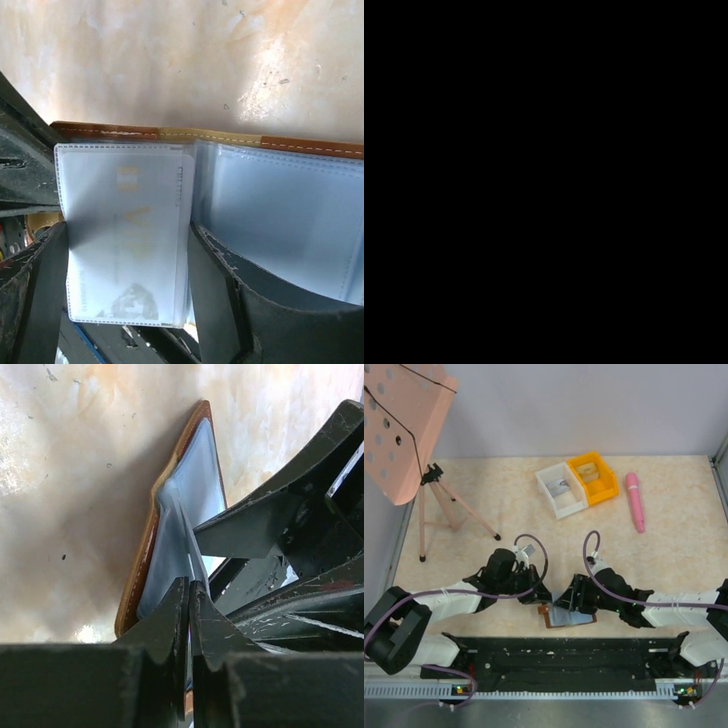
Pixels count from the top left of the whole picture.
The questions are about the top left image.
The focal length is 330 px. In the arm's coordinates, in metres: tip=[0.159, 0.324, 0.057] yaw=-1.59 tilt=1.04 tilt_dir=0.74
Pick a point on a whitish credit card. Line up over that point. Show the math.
Whitish credit card: pixel (127, 221)
Where the gripper would land: (130, 229)
Offset right in the image: about 0.006 m
Offset up in the image: about 0.007 m
Image right, in the arm's axes = (cos(yaw), sin(yaw)) = (cos(-1.59), sin(-1.59)) = (-0.019, -1.000)
Image up, in the arm's axes = (-sin(yaw), cos(yaw)) = (1.000, -0.019)
Move = offset right * image right + offset up * image up = 0.006 * (-0.019, -1.000) + 0.007 * (1.000, -0.019) = (0.007, -0.006) m
Goal = tip + move = (0.159, 0.324) + (0.007, -0.006) = (0.166, 0.318) m
Length of the move = sqrt(0.007^2 + (-0.006)^2) = 0.009 m
Lined up already (within 0.02 m)? 0.009 < 0.02, so yes
